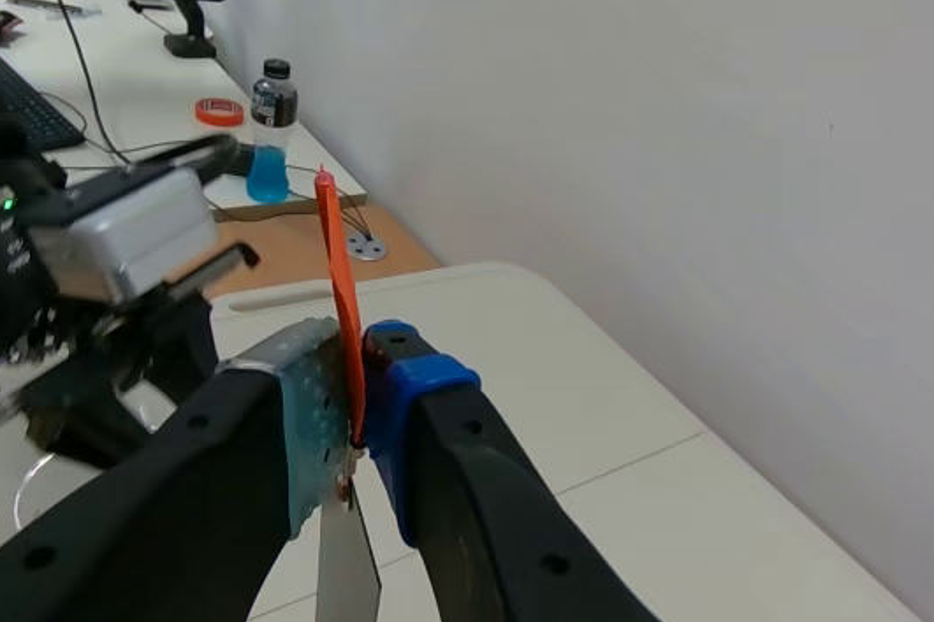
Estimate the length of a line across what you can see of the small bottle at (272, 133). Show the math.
True size ≈ 22.6 cm
Endpoints: (268, 203), (277, 61)
Apparent size = √((277 − 268)² + (203 − 61)²) = 142 px
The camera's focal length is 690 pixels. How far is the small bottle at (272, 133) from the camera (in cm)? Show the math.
Depth = focal length × true size ÷ apparent size = 690 × 22.6 ÷ 142 = 109.8 cm
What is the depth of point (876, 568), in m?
0.61
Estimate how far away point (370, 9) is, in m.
1.10
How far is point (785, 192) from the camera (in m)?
0.61
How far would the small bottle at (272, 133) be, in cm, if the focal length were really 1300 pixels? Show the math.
Depth = focal length × true size ÷ apparent size = 1300 × 22.6 ÷ 142 = 206.9 cm
